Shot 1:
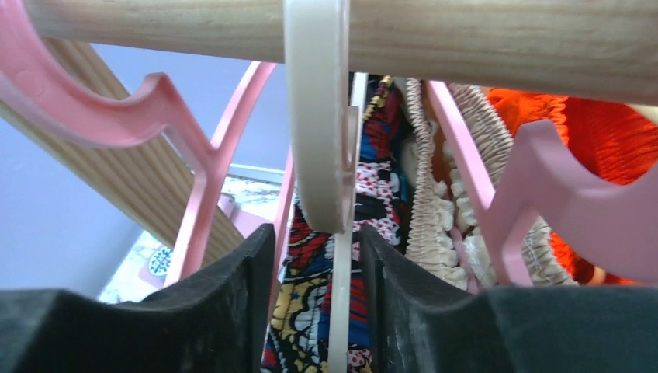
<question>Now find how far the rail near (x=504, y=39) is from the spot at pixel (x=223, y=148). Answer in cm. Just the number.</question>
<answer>14.1</answer>
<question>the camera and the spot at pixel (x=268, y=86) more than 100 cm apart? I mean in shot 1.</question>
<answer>No</answer>
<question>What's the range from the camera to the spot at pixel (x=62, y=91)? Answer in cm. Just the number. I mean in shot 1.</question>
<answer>9.4</answer>
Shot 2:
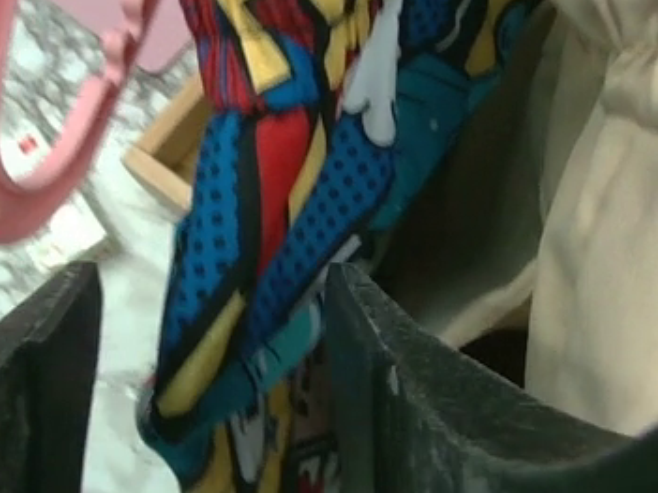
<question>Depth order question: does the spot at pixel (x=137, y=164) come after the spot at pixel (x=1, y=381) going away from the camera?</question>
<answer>Yes</answer>
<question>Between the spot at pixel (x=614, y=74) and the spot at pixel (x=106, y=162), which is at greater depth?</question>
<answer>spot at pixel (x=106, y=162)</answer>
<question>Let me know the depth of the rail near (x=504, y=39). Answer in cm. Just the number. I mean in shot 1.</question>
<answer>5.7</answer>
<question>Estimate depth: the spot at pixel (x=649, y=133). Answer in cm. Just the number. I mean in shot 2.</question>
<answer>12.4</answer>
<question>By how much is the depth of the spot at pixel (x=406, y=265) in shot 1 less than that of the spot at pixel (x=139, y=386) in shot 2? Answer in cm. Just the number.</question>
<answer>46.9</answer>
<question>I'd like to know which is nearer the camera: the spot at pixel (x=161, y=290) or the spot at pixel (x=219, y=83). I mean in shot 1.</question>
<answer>spot at pixel (x=161, y=290)</answer>
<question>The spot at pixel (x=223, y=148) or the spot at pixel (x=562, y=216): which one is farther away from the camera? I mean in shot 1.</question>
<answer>spot at pixel (x=223, y=148)</answer>
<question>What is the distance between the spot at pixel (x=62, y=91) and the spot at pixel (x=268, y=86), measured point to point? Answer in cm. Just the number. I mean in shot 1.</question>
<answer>51.1</answer>
